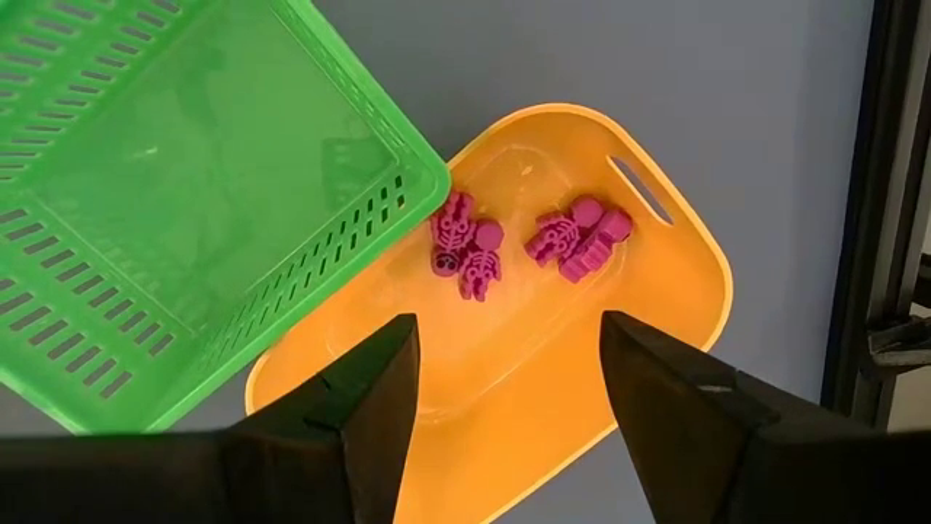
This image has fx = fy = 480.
From the hand's current position, the orange tray located at x=512, y=408 is to the right.
The camera's distance to the green tray located at x=221, y=169 comes out to 0.19 m.
Projected onto the approach axis, the distance from the fingertips to the orange tray located at x=512, y=408 comes to 0.07 m.
The vertical component of the orange tray located at x=512, y=408's offset from the gripper axis, in the wrist image, is 0.08 m down.
The green tray located at x=221, y=169 is positioned to the gripper's left.
